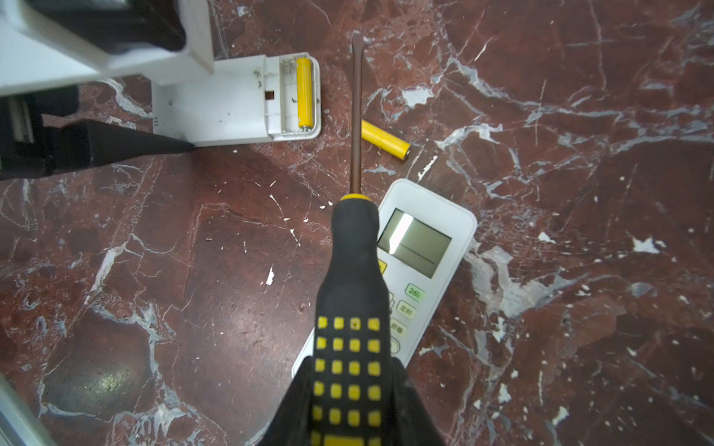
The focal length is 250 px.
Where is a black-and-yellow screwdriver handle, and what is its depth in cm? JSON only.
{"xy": [350, 401], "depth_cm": 6.4}
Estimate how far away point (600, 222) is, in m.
0.15
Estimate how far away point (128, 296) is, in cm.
19.3
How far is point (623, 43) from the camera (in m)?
0.16
